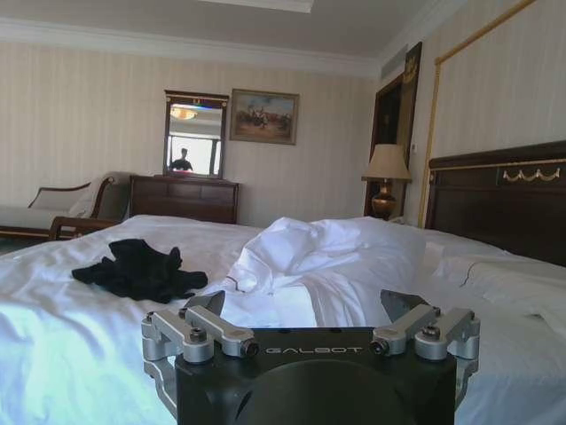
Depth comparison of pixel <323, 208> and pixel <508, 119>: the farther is pixel <323, 208>.
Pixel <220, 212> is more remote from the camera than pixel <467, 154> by 5.4 feet.
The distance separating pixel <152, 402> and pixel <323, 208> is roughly 12.6 feet.
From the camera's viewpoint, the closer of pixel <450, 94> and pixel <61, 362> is pixel <61, 362>.
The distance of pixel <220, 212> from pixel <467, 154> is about 8.1 feet.
